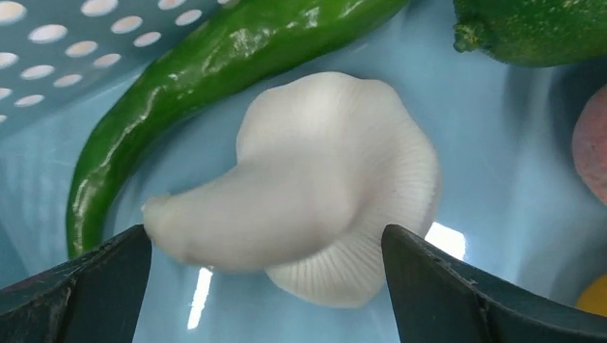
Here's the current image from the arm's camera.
Question: Could you work out the distance between the spot at pixel (342, 139) and the spot at pixel (580, 167), in centimeters? Roughly is fine. Leave out the unit.
Answer: 8

Question: Could you work out the distance between the spot at pixel (343, 125) and the spot at pixel (550, 122), in centimeters? Roughly is fine. Leave out the unit.
Answer: 8

Question: Could you work out the distance between the spot at pixel (378, 43) and the spot at pixel (114, 232), in centimeters? Roughly is fine. Leave out the unit.
Answer: 12

Question: the depth at the spot at pixel (343, 125), in centimeters? Roughly is fine. Leave out the unit.
Answer: 13

Question: What's the camera's distance to the spot at pixel (342, 139), in centimeters? Roughly is fine. Leave out the unit.
Answer: 13

Question: The spot at pixel (114, 232) closer than 40 centimeters to the lens?
Answer: Yes

